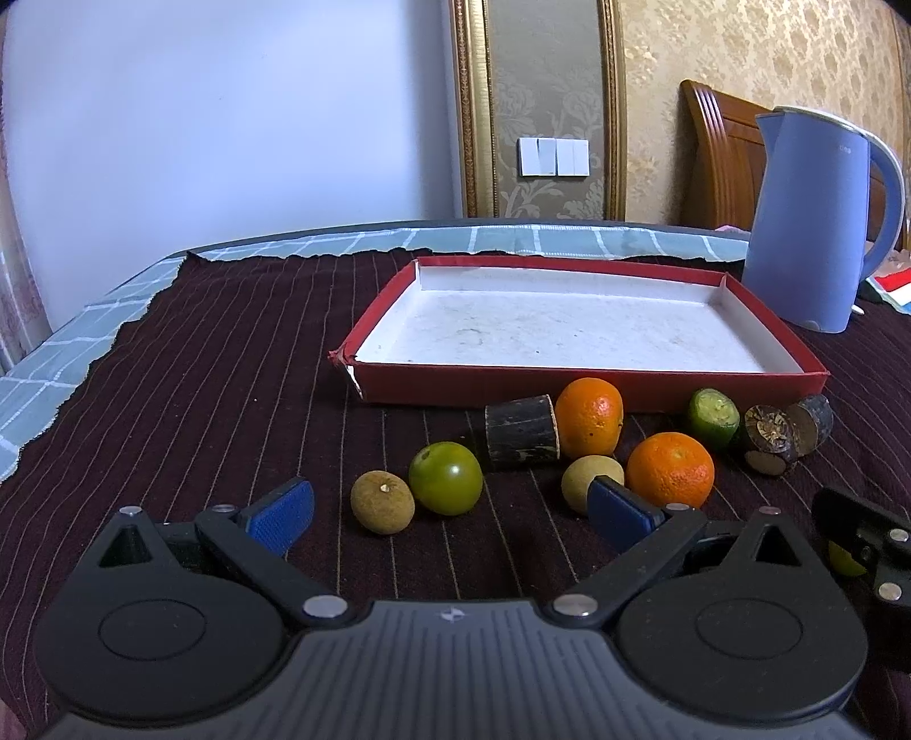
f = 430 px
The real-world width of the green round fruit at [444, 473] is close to 3.2 centimeters.
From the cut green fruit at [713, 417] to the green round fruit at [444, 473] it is 14.6 centimeters.
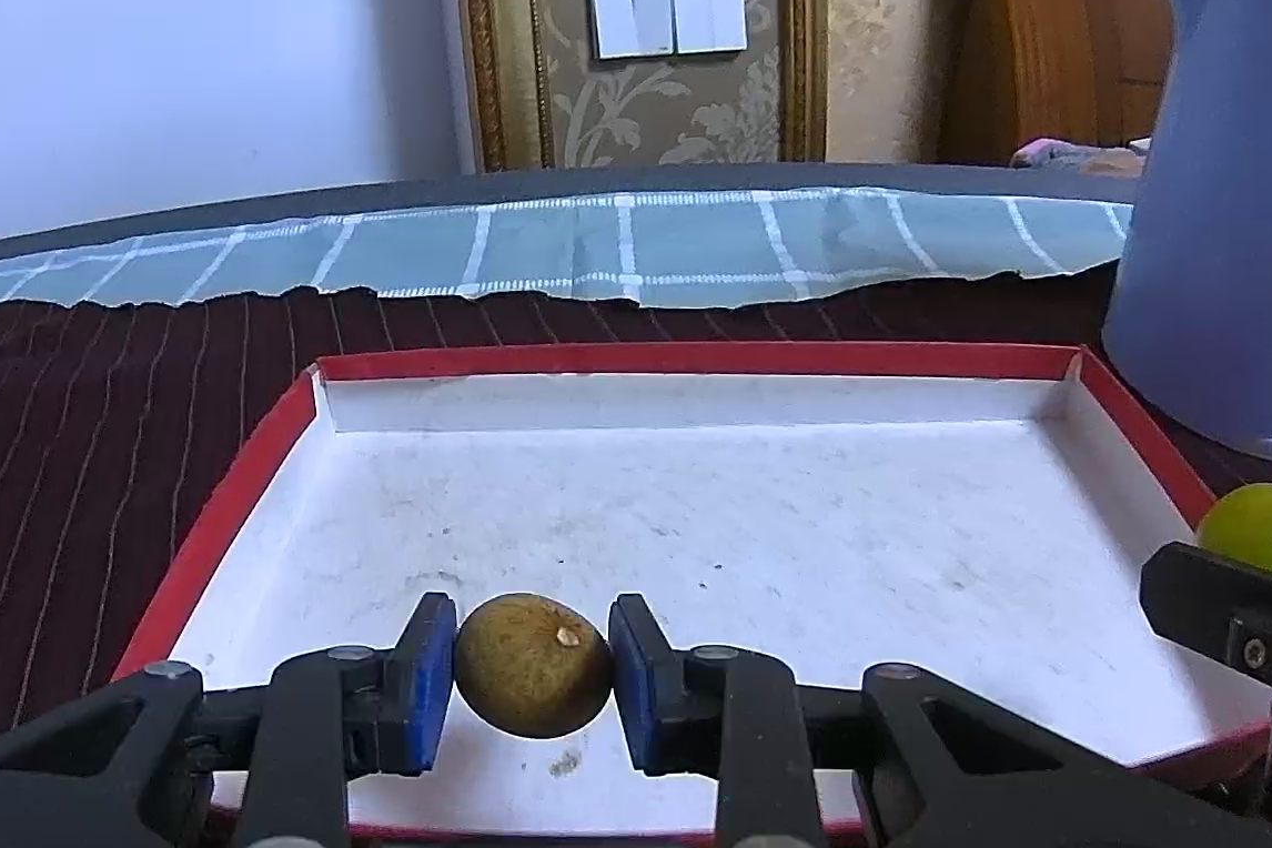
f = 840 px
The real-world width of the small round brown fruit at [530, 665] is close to 2.7 centimeters.
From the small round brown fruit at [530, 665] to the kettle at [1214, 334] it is 33.6 centimeters.
